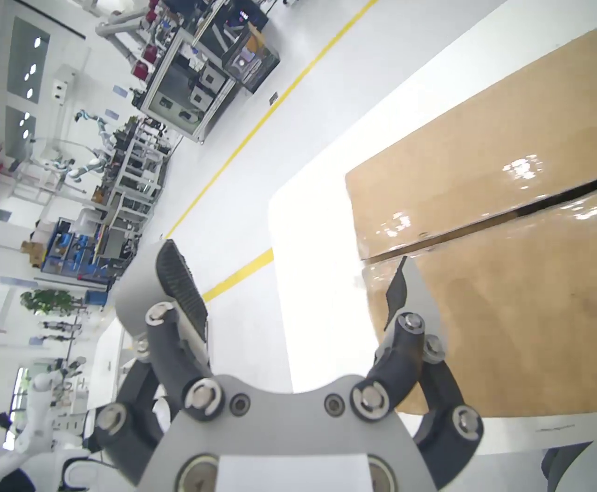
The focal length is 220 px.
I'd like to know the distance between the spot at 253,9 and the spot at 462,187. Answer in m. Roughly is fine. 4.19 m.
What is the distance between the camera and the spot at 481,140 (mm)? 168 mm.
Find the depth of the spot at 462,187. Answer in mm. 170 mm.
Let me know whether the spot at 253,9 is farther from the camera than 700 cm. No.
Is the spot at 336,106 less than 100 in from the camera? Yes.
